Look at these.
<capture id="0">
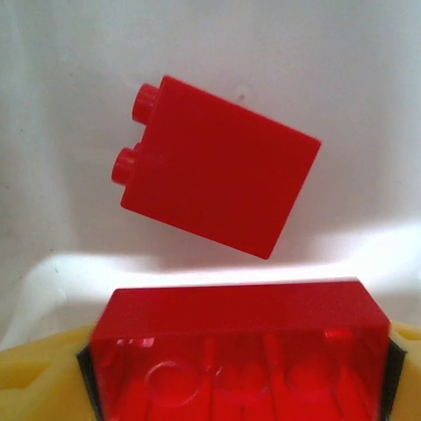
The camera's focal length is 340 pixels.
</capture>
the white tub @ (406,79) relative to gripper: right 0.05 metres / up 0.06 metres / forward 0.04 metres
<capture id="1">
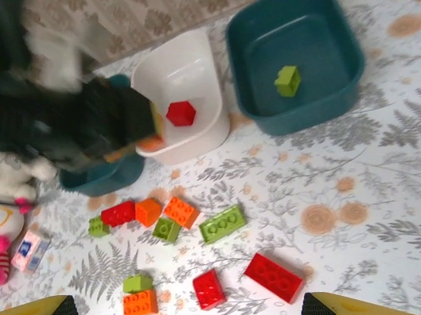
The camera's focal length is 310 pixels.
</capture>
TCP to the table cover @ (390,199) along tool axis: 0.25 metres
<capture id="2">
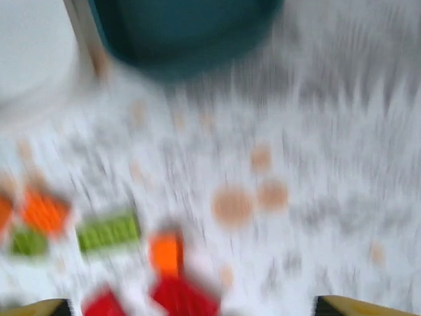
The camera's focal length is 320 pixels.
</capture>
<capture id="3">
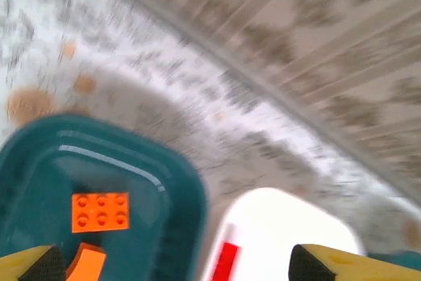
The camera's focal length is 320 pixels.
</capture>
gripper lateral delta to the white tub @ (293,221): right 0.13 metres
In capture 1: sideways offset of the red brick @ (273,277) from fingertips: right 0.10 metres
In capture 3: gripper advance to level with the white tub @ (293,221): 0.20 metres
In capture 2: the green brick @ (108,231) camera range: 0.33 metres
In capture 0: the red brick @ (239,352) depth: 0.07 metres
